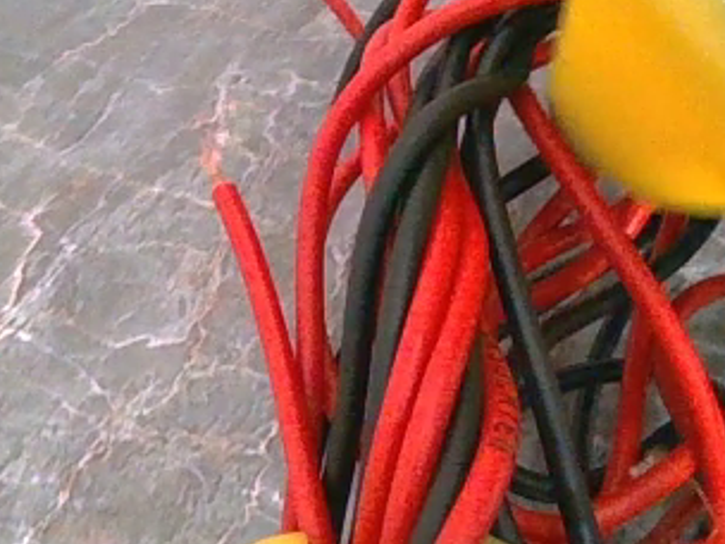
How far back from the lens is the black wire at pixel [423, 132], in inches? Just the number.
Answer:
3.7
